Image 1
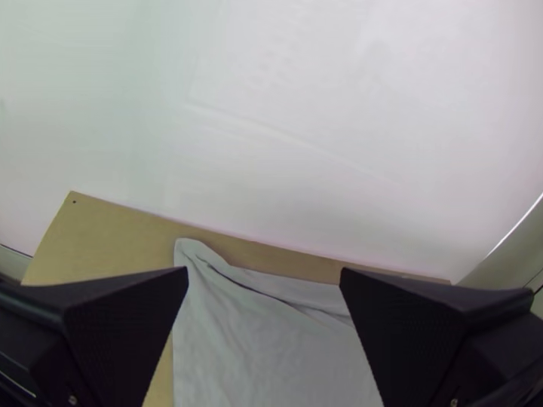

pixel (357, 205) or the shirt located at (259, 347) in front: shirt located at (259, 347)
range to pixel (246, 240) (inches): 21.6
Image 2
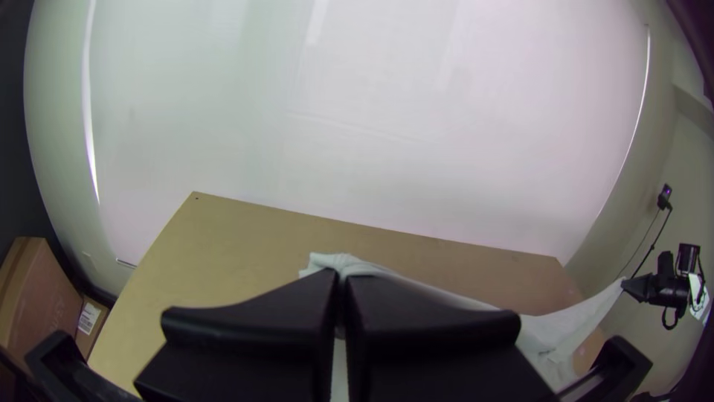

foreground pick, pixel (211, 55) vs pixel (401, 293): pixel (401, 293)
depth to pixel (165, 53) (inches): 14.7
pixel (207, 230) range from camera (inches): 17.9
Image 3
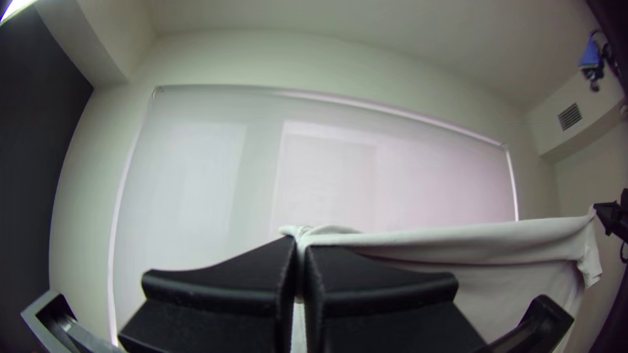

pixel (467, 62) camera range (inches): 28.1
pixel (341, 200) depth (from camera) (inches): 27.4
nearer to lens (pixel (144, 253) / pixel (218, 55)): pixel (144, 253)
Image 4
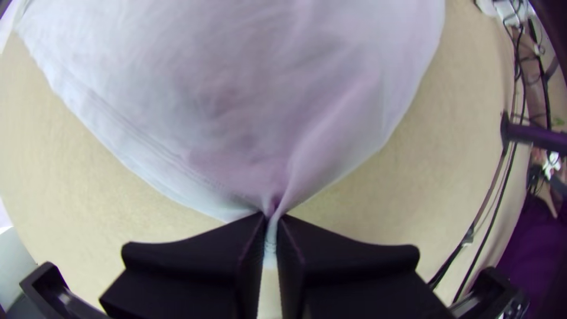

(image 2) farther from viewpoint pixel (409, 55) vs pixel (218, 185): pixel (218, 185)
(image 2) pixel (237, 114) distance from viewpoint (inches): 18.3
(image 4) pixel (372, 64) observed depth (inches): 4.1
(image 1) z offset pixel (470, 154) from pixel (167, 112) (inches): 4.4
